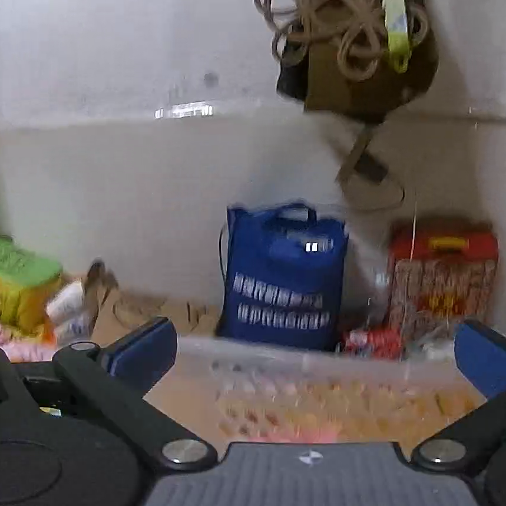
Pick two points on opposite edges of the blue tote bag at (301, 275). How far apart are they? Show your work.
Actual size ≈ 25.0 cm
Edges: (227, 270), (342, 278)
Apparent size = sqrt((342 - 227)^2 + (278 - 270)^2) = 115 px
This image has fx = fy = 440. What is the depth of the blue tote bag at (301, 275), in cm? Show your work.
Depth = focal length * actual size / apparent size = 440 * 25.0 / 115 = 95.7 cm
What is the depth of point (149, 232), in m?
1.023
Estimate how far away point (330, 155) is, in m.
0.986
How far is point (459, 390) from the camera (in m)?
0.251
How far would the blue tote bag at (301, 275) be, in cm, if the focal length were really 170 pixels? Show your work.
Depth = focal length * actual size / apparent size = 170 * 25.0 / 115 = 37.0 cm
